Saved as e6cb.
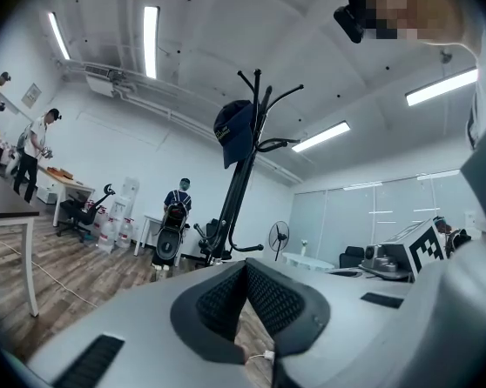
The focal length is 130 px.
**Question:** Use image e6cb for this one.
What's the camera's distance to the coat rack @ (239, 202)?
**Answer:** Roughly 0.4 m.

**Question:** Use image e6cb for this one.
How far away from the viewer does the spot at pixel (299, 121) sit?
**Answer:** Roughly 2.9 m.

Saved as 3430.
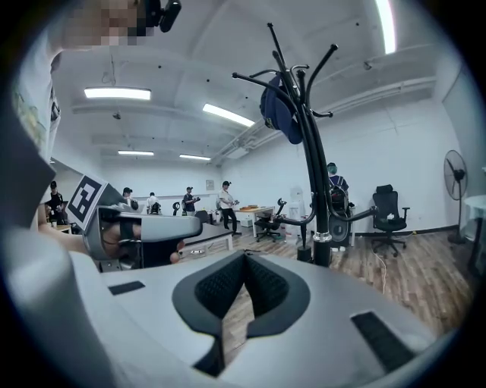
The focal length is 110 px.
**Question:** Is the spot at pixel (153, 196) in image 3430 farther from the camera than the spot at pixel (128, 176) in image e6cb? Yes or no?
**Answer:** Yes.

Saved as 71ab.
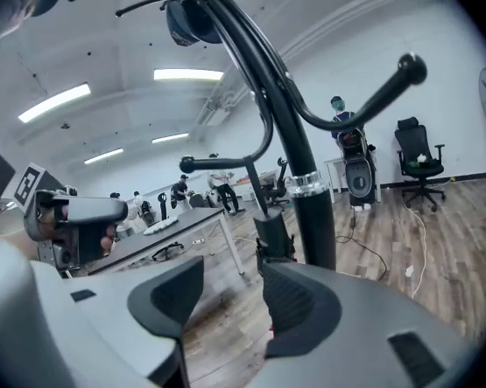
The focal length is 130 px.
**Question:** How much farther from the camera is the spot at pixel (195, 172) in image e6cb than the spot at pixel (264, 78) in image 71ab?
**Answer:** 2.8 m.

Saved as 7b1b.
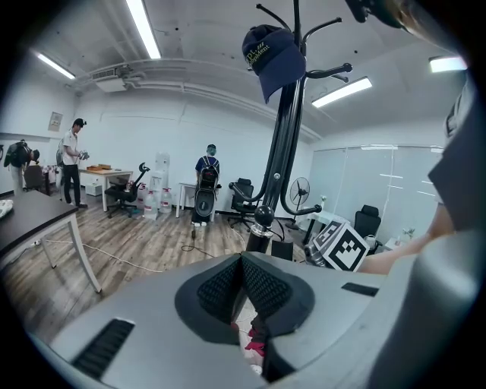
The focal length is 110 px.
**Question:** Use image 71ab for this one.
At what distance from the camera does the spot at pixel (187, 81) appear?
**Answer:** Roughly 2.4 m.

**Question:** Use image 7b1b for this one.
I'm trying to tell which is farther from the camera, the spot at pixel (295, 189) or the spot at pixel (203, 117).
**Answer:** The spot at pixel (295, 189).

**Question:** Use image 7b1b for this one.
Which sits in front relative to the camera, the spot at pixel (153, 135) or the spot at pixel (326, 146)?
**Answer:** The spot at pixel (153, 135).

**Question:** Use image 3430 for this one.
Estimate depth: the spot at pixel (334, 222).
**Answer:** Roughly 1.5 m.

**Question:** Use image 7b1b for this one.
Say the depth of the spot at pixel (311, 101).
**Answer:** Roughly 2.2 m.

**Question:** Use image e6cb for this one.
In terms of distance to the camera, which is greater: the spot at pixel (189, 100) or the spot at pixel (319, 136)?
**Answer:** The spot at pixel (189, 100).

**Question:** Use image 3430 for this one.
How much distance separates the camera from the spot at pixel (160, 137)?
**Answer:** Roughly 3.5 m.

